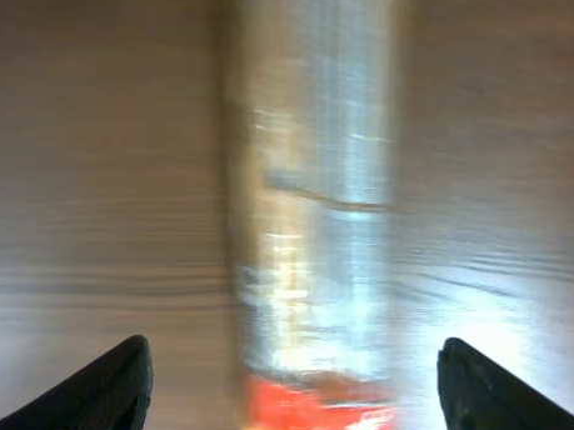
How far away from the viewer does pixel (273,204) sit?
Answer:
8.5 in
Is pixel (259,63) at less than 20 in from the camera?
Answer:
yes
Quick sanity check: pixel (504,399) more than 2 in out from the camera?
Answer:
yes
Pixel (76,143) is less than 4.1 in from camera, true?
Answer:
no
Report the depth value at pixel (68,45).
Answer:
7.8 in
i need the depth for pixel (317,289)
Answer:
9.0 in
